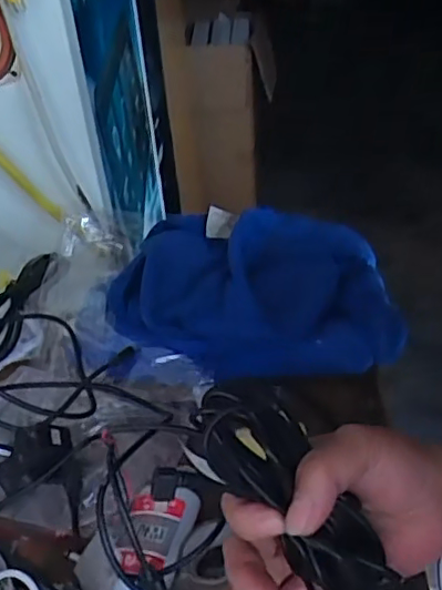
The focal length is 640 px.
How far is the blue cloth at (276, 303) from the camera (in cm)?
46.0
